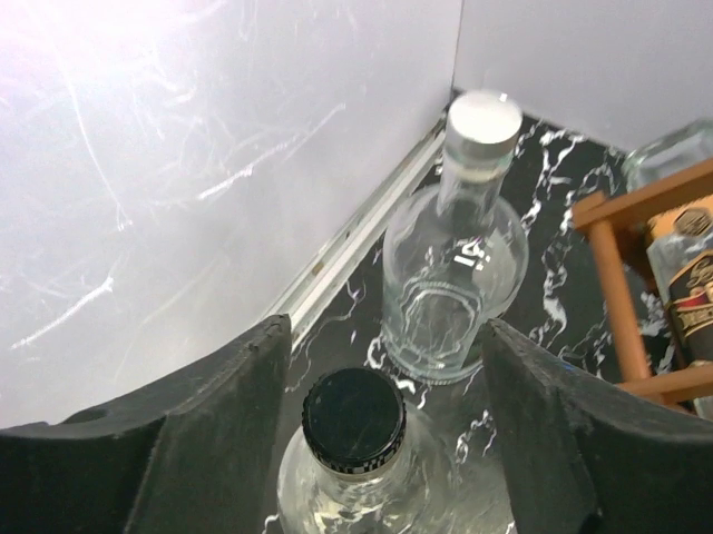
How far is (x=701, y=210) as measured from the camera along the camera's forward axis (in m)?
0.26

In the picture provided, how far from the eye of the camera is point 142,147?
0.26 meters

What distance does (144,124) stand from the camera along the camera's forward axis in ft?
0.85

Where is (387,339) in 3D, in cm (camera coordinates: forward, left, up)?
(39.5, -2.6, -6.0)

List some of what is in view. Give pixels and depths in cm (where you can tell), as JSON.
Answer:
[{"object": "wine rack", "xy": [611, 300], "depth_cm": 24.6}, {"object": "silver-capped bottle", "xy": [452, 256], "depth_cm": 28.2}, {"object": "black-capped clear wine bottle", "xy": [354, 421]}]

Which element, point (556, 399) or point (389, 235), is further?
point (389, 235)

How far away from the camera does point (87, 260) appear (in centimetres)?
26.9

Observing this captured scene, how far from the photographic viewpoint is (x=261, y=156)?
35.2 centimetres

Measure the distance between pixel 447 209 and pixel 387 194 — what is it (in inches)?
10.71

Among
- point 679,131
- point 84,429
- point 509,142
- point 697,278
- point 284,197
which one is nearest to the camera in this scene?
point 84,429

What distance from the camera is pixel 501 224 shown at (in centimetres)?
28.1

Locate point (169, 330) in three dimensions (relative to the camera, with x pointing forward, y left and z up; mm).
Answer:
(358, 134, -46)

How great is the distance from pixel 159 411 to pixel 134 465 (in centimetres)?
1.8

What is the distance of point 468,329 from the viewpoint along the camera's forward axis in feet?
1.01

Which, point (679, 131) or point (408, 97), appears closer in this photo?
point (679, 131)

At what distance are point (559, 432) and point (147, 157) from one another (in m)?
0.26

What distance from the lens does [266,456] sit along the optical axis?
12.7 centimetres

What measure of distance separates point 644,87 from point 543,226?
175 mm
